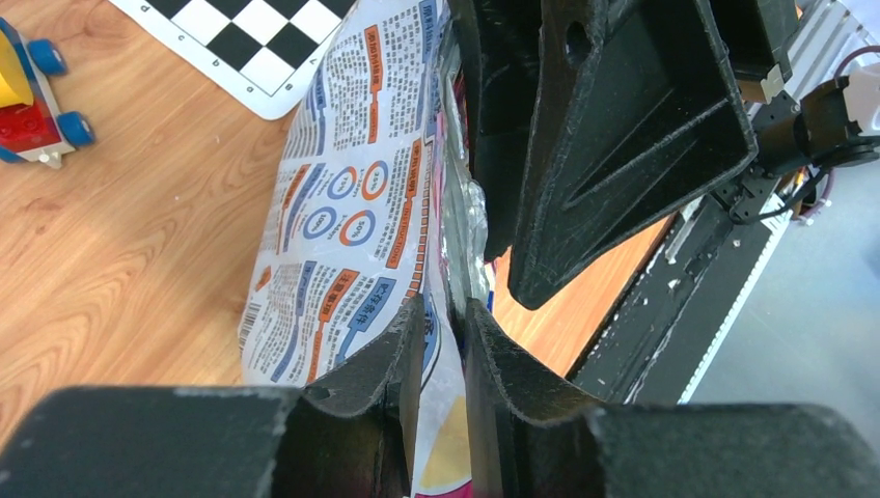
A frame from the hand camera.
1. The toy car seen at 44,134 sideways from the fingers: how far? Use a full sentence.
Taken left-right from the claw, the toy car seen at 44,134 is located 30.5 cm to the left.
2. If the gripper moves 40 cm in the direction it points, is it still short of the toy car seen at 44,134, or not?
no
